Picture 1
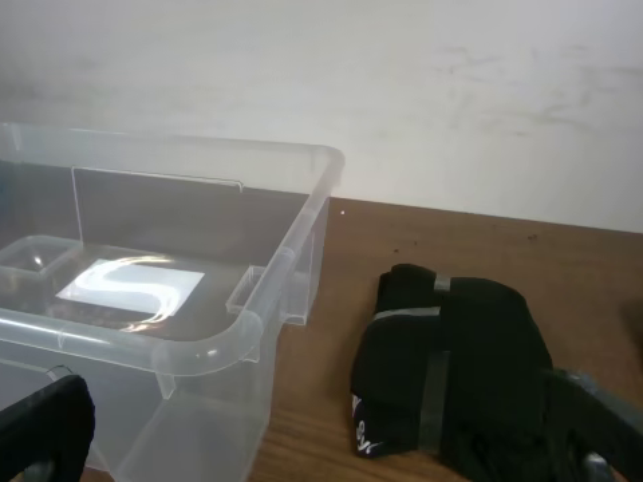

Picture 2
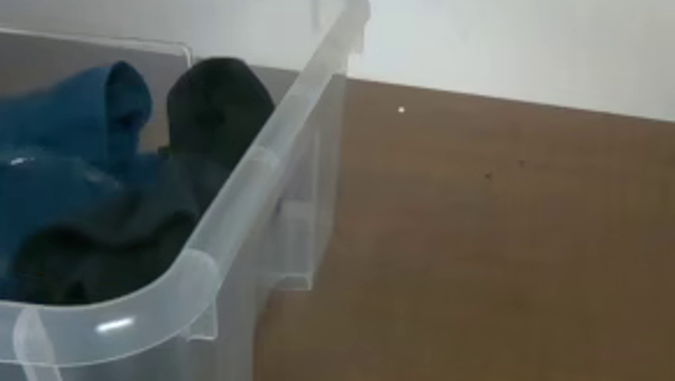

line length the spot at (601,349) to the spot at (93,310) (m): 0.263
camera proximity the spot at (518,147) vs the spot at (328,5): spot at (328,5)
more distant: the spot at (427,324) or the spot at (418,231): spot at (418,231)
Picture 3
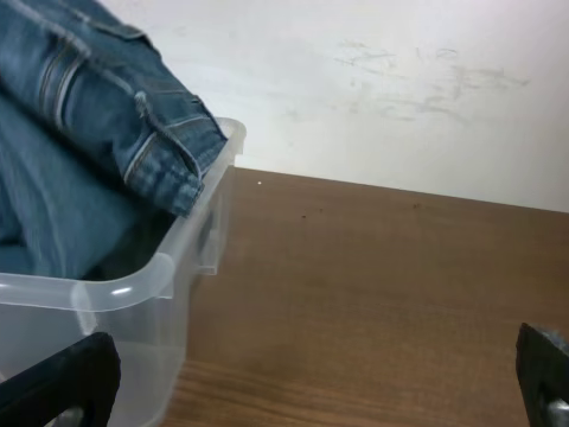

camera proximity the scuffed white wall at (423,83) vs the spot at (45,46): spot at (45,46)
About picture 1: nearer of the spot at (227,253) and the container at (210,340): container at (210,340)
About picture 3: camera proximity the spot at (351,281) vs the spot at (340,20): spot at (351,281)
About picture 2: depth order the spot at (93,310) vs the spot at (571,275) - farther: spot at (571,275)
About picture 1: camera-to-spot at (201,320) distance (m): 0.377
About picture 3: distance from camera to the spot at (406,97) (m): 0.551
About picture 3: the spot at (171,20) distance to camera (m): 0.561
